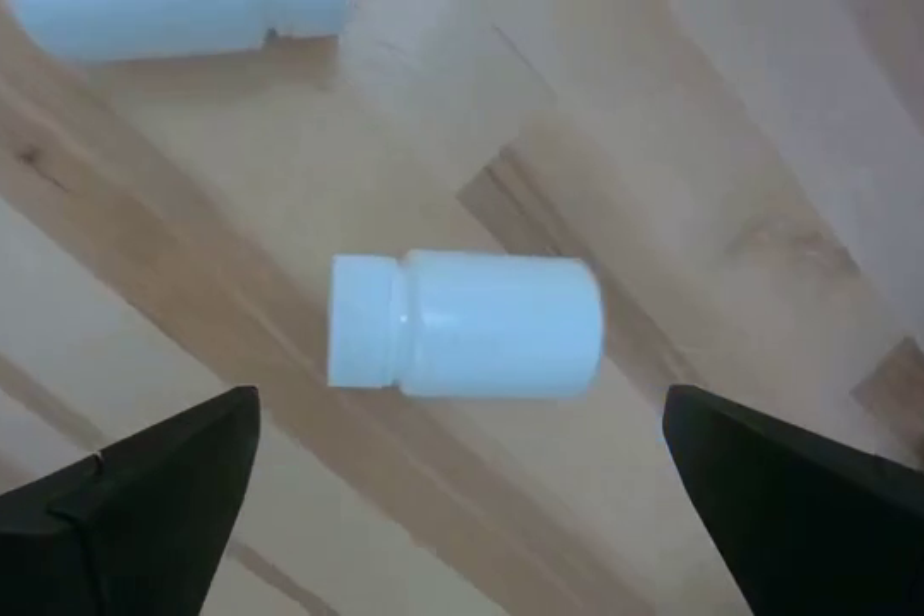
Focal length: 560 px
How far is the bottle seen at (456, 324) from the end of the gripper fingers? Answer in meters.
around 0.03 meters
